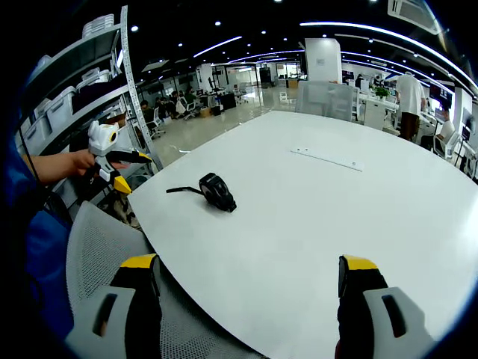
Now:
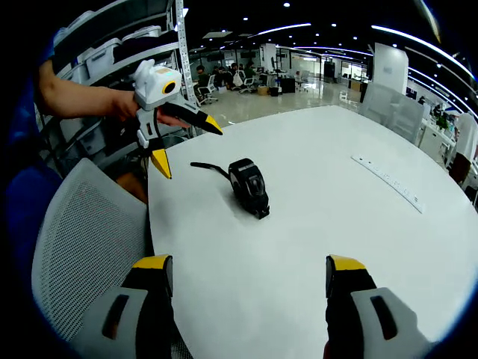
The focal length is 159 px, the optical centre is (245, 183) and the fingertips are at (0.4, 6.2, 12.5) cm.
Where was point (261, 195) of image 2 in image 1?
[226, 195]
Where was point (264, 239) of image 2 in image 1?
[238, 224]
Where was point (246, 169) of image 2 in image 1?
[211, 179]
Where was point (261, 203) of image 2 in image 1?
[228, 200]
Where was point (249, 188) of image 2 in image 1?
[217, 191]
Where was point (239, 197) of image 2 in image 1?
[212, 201]
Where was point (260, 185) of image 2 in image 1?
[224, 188]
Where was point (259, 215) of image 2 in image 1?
[229, 209]
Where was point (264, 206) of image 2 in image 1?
[231, 202]
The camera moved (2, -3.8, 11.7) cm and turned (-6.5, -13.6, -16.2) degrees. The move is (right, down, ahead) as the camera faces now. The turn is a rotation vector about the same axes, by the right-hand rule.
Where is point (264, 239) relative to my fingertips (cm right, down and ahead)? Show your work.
Same point in image 1: (238, 224)
Lens distortion: too large to triangulate
Depth by eye ≈ 25.6 cm
Right of the camera ≈ 3.1 cm
Down from the camera ≈ 9.5 cm
Offset = (right, down, depth) - fingertips = (3.1, 9.5, 25.6) - (0.4, 6.2, 12.5) = (2.7, 3.3, 13.1) cm
Would the fingertips close on that exact spot? no
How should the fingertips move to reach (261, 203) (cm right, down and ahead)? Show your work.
Same point in image 1: (228, 200)
Lens distortion: small
Without the rotation = (228, 200) rotated by (6.5, 13.6, 16.2) degrees = (264, 182)
Parallax in y = 182 - 203 = -21 px
Pixels from centre = 182 - 183 = -1 px
Depth = (focal length · move down - pixels from centre · move ahead) / parallax = (159 · (-3.8) - (-1) · 11.7) / (-21) = (-604.2 - (-11.7)) / (-21) = -592.5 / (-21) = 28.2 cm
Right of the camera = (x - centre x) · depth / focal length = (261 - 245) · 28.2 / 159 = 2.8 cm
Down from the camera = (y - centre y) · depth / focal length = (203 - 183) · 28.2 / 159 = 3.5 cm
Offset = (right, down, depth) - fingertips = (2.8, 3.5, 28.2) - (0.4, 6.2, 12.5) = (2.4, -2.7, 15.7) cm
Would the fingertips close on that exact spot? no
